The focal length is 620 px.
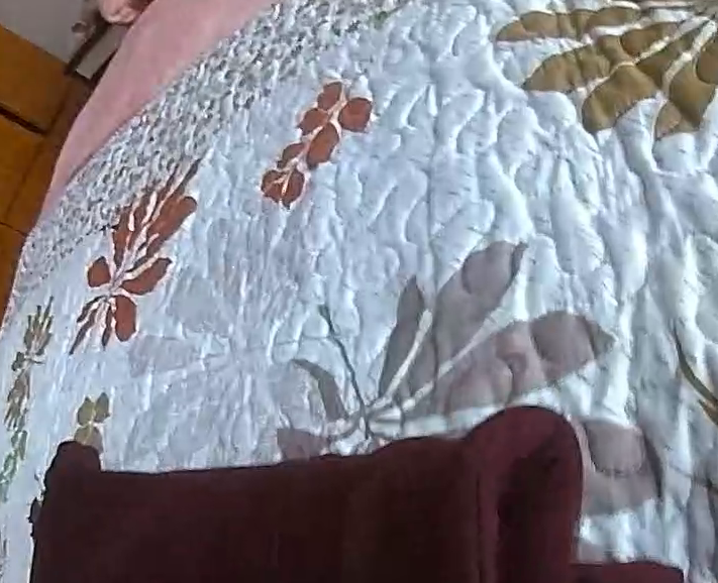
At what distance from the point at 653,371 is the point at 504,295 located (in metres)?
0.059

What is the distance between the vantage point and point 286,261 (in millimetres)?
293

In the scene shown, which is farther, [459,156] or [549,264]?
[459,156]

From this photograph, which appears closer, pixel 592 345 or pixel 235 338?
pixel 592 345

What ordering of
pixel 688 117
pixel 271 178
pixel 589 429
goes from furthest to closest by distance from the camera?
pixel 271 178 → pixel 688 117 → pixel 589 429

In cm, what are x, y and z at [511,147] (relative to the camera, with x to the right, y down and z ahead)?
(5.6, -5.6, 22.8)

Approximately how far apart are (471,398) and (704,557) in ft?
0.286

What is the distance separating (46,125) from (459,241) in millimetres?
2248

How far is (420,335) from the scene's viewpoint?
8.50 inches

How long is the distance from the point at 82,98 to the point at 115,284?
208.3 cm

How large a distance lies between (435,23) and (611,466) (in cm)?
24.5

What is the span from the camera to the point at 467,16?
11.41 inches

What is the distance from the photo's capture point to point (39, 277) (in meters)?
0.649

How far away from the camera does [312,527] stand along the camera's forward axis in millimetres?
150

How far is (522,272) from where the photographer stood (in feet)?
0.649

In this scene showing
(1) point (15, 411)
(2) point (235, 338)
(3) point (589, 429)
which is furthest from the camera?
(1) point (15, 411)

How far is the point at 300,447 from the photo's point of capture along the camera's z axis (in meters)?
0.233

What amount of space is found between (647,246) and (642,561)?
0.092 m

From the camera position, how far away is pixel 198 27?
675mm

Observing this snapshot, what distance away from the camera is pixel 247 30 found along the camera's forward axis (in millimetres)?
512

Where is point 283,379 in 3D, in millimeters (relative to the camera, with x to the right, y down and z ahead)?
(-32, 36, 257)

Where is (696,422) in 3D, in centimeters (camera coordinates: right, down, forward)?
(8.5, 3.0, 13.8)

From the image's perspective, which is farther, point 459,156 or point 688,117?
point 459,156
